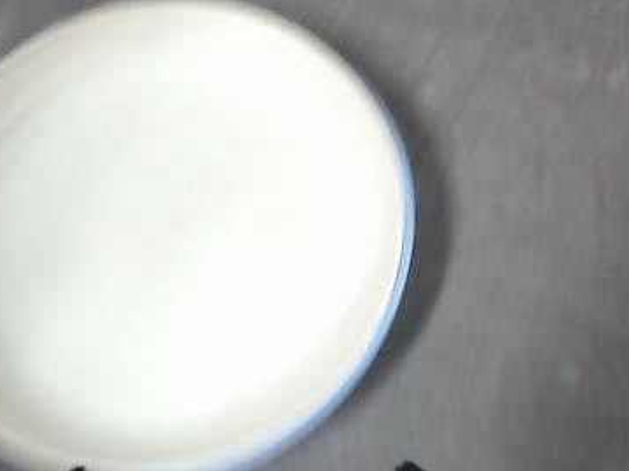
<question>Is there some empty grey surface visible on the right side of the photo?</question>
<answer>Yes, the right side shows bare grey surface.</answer>
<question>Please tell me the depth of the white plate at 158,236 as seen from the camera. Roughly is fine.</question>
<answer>roughly 13 in</answer>
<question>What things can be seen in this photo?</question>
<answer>A round white plate with a blue outer edge sits on a grey surface, with small dark tips at the bottom edge of the view.</answer>
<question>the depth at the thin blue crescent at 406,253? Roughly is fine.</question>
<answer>roughly 11 in</answer>
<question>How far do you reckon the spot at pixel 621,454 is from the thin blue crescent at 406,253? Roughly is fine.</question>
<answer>roughly 4 in</answer>
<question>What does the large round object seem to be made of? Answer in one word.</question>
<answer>Ceramic</answer>
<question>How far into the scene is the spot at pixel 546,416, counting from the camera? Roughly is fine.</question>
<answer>roughly 11 in</answer>
